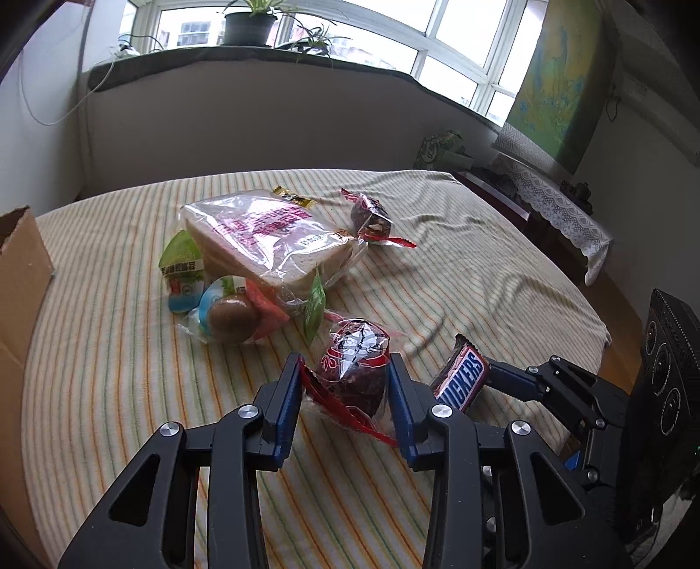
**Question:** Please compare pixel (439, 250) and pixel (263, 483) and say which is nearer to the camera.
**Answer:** pixel (263, 483)

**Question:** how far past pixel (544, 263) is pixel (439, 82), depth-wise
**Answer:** around 1.073 m

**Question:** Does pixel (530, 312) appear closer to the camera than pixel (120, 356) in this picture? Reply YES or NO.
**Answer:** NO

